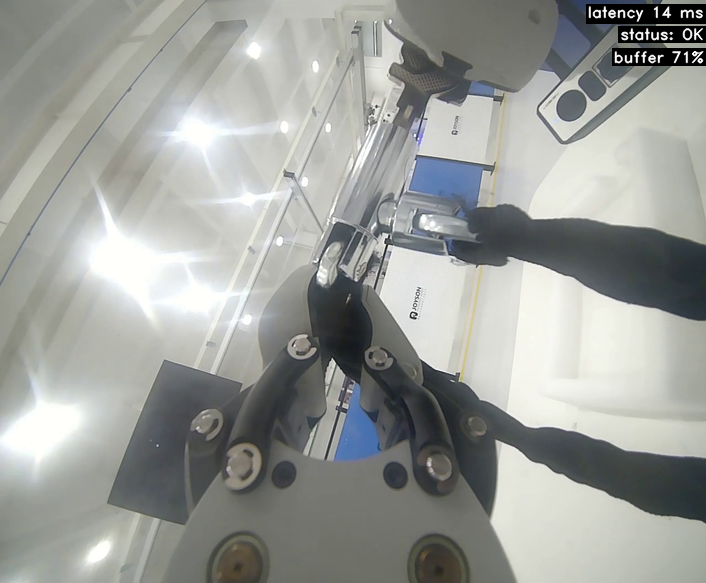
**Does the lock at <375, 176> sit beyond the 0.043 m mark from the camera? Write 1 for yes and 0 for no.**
1

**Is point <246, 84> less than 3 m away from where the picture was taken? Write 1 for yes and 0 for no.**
0

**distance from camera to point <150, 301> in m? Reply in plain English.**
About 3.41 m from the camera.

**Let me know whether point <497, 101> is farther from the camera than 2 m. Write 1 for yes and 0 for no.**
1

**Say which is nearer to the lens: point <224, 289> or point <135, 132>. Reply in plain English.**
Point <135, 132> is closer.

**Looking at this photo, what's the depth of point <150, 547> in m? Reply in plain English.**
It's roughly 3.49 m from the lens.

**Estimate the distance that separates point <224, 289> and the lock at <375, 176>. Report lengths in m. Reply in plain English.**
Roughly 4.58 m in a straight line.

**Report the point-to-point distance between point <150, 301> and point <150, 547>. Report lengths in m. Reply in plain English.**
Around 3.61 m.

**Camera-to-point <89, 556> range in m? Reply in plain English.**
Its depth is about 3.07 m.

